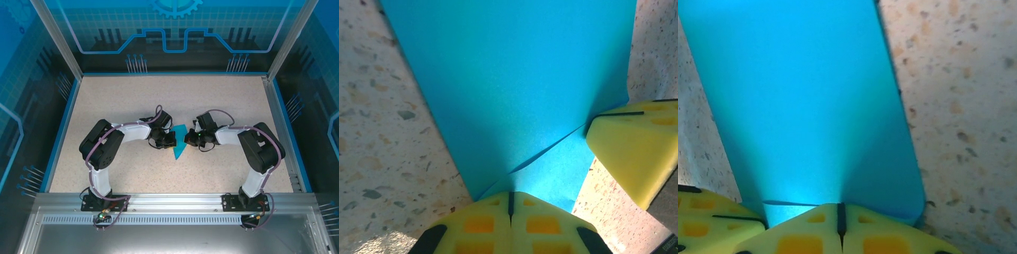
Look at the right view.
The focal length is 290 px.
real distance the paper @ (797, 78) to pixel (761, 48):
2 cm
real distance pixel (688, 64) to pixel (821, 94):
9 cm
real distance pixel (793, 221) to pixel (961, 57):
6 cm
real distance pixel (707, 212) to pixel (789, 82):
7 cm
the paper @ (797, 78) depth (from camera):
9 cm
